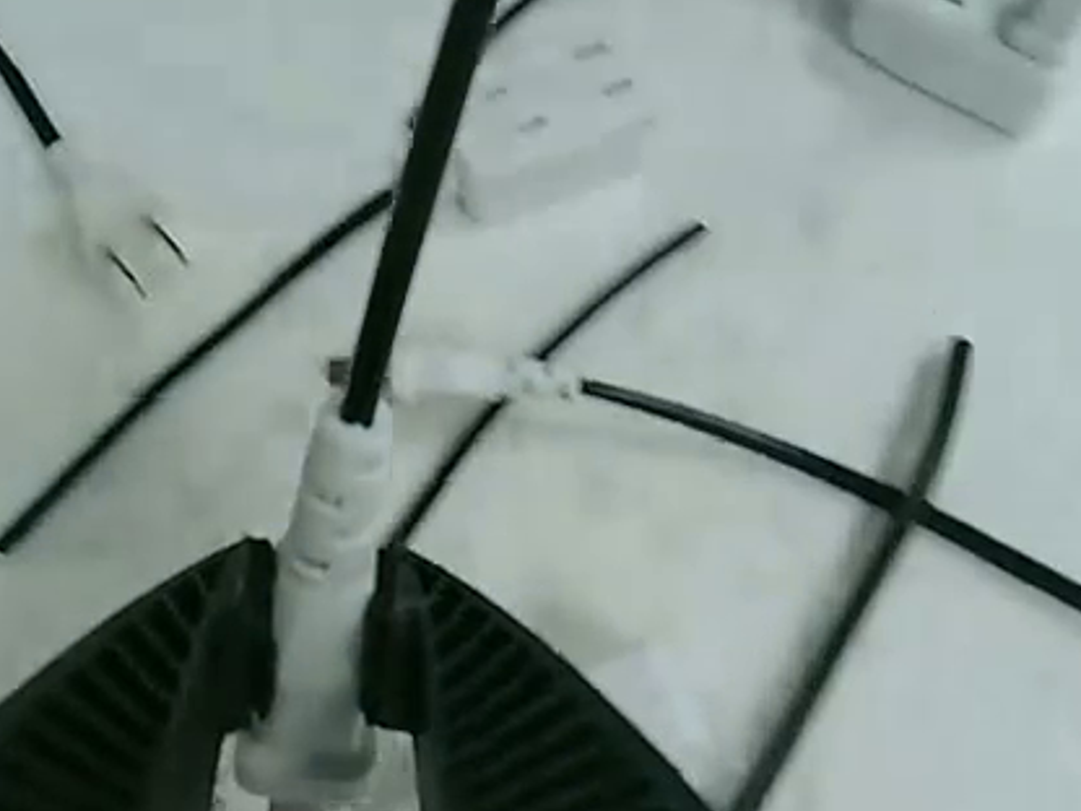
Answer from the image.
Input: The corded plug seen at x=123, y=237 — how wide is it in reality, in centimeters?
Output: 2.4 cm.
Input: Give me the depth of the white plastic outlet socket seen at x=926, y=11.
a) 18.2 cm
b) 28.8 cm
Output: b
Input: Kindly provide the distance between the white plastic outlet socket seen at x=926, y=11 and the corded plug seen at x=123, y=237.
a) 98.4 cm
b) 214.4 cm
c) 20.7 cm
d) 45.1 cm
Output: c
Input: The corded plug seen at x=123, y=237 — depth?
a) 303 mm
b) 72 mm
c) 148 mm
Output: a
